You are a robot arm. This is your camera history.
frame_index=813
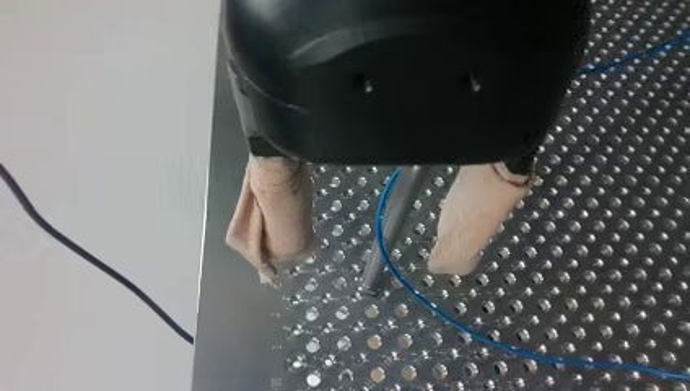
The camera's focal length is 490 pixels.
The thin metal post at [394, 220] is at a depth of 240mm.
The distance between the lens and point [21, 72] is 393mm.
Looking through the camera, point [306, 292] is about 330mm away.
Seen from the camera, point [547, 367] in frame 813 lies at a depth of 325mm.
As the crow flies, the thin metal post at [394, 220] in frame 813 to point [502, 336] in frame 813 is 144mm.
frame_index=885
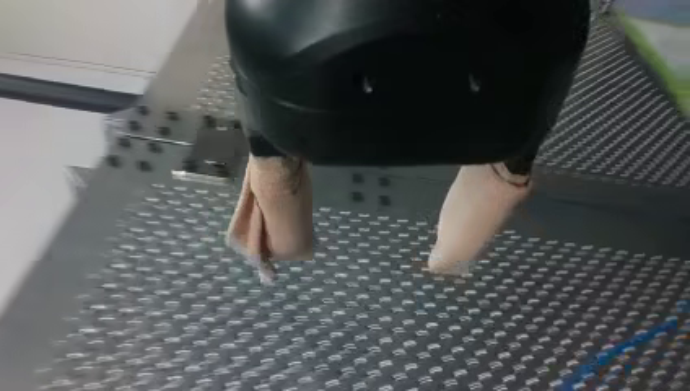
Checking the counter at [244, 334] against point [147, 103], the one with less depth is the counter at [244, 334].
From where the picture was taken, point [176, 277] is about 401mm away.
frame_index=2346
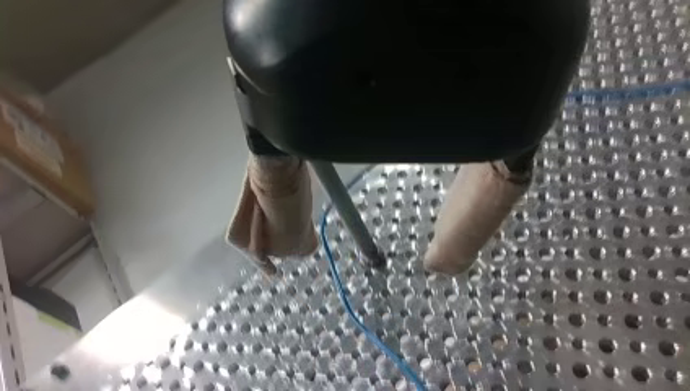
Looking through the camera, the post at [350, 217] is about 305mm away.
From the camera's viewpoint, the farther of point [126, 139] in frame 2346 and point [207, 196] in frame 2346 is point [126, 139] in frame 2346.
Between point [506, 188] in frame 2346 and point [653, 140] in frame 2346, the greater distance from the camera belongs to point [653, 140] in frame 2346.
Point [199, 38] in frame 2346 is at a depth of 2002mm.
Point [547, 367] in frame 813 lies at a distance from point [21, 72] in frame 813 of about 449mm.
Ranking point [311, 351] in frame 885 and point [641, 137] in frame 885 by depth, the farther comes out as point [641, 137] in frame 885.
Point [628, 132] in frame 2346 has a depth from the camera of 336mm.
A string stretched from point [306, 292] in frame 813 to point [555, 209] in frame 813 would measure 201mm.
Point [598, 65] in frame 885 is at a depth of 865mm.
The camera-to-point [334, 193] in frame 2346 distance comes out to 287mm.
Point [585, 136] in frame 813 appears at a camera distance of 417mm.
